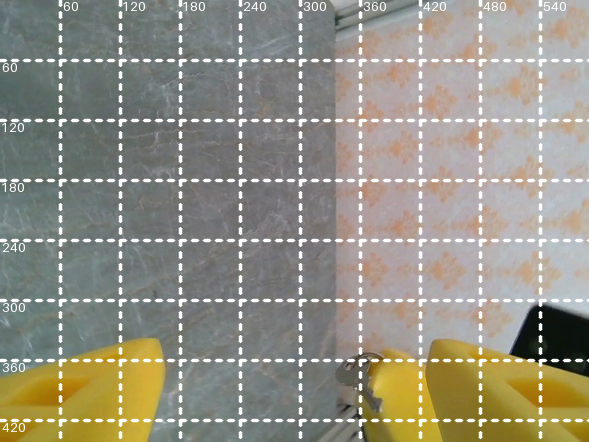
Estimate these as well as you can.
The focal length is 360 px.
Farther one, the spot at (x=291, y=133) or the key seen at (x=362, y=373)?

The spot at (x=291, y=133)

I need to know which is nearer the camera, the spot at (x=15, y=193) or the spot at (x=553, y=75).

The spot at (x=15, y=193)

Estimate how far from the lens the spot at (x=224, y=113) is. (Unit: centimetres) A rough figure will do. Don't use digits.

Thirty-eight centimetres

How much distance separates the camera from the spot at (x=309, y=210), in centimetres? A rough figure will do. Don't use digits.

Fifty-three centimetres

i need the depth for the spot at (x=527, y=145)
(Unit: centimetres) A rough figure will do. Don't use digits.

Fifty-four centimetres

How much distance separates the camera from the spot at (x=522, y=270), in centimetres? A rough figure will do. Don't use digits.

Fifty-three centimetres

